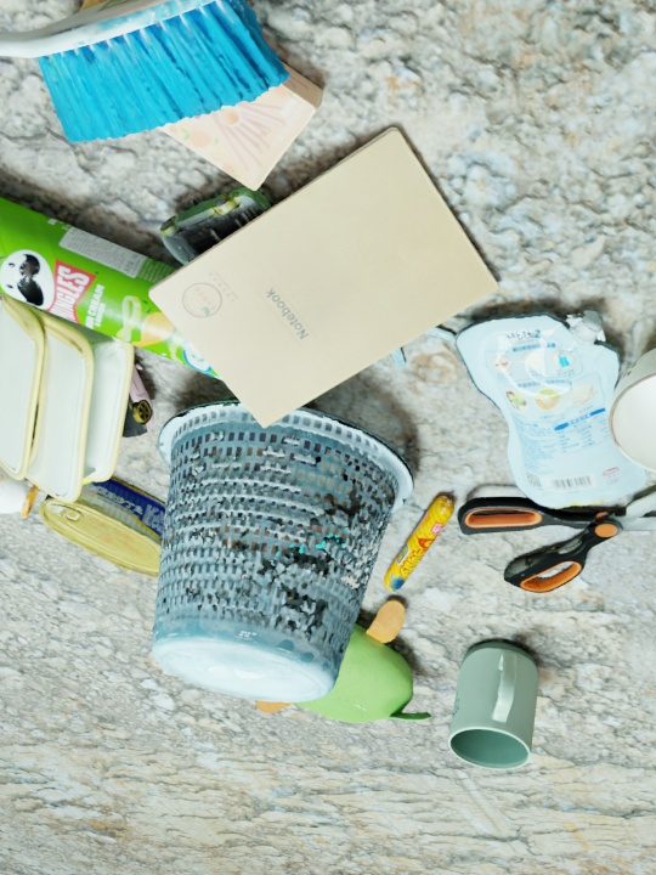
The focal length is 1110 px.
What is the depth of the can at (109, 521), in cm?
110.7
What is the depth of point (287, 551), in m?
1.105
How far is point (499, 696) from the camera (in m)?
1.081
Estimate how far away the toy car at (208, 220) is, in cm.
80.2
